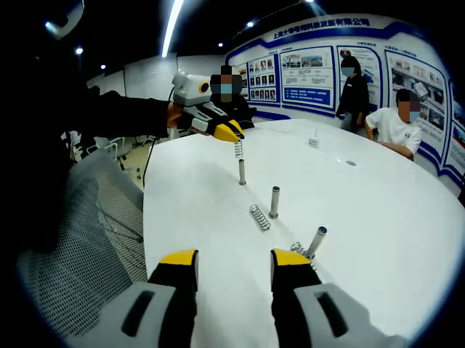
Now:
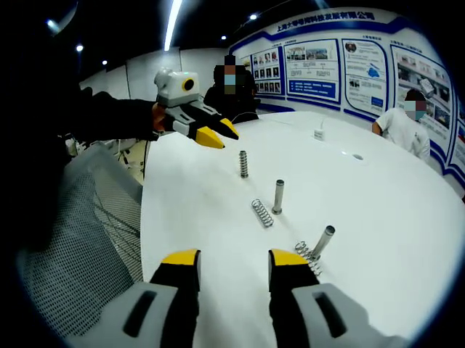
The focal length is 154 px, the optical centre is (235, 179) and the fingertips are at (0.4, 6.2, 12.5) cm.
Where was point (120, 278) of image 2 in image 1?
[123, 282]
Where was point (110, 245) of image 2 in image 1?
[113, 249]
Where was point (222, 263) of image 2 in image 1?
[223, 265]
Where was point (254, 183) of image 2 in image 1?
[252, 189]
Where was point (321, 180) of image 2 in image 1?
[315, 186]
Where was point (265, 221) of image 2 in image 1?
[262, 224]
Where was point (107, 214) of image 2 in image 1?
[110, 219]
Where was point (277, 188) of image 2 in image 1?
[274, 194]
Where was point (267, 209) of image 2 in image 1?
[264, 214]
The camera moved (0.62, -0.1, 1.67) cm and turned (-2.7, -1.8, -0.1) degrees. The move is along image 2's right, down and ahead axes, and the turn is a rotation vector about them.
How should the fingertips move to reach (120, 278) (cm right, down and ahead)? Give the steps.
In image 1: (123, 282)
Lens distortion: too large to triangulate
Depth by eye ≈ 13.4 cm
Right of the camera ≈ -15.9 cm
Down from the camera ≈ 13.9 cm
Offset = (right, down, depth) - fingertips = (-15.9, 13.9, 13.4) - (0.4, 6.2, 12.5) = (-16.3, 7.7, 0.9) cm
Between the fingers? no
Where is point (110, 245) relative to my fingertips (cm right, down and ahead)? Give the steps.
In image 1: (113, 249)
Lens distortion: too large to triangulate
Depth by eye ≈ 16.3 cm
Right of the camera ≈ -19.3 cm
Down from the camera ≈ 10.3 cm
Offset = (right, down, depth) - fingertips = (-19.3, 10.3, 16.3) - (0.4, 6.2, 12.5) = (-19.7, 4.1, 3.8) cm
Between the fingers? no
